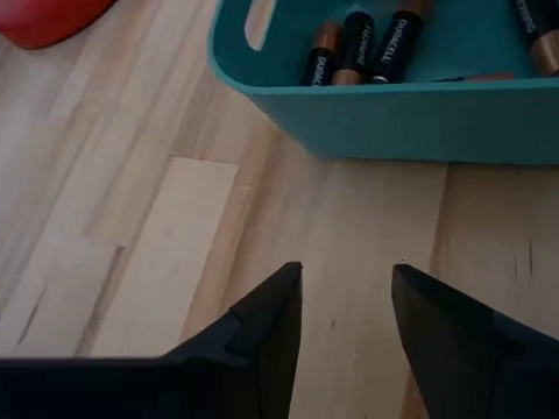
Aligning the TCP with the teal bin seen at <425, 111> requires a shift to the right.
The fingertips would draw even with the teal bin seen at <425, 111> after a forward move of 0.5 in.
